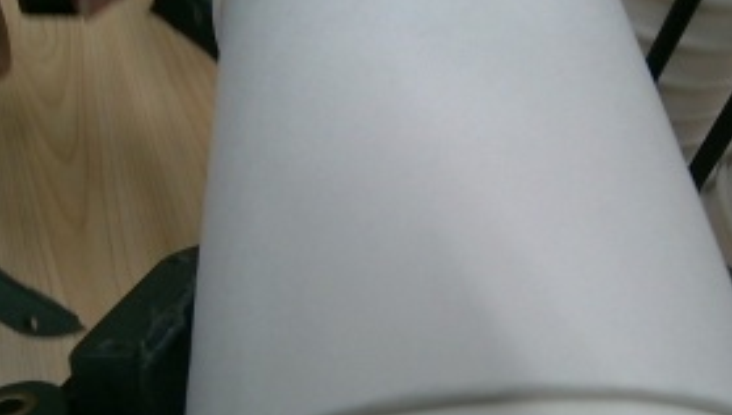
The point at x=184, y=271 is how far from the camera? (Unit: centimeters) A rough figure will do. 8 centimeters
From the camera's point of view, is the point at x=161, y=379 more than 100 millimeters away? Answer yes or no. no
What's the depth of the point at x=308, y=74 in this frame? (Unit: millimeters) 68 millimeters
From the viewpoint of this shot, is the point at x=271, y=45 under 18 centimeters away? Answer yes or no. yes
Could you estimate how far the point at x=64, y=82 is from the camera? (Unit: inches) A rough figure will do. 11 inches
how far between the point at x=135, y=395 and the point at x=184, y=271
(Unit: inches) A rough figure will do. 1 inch
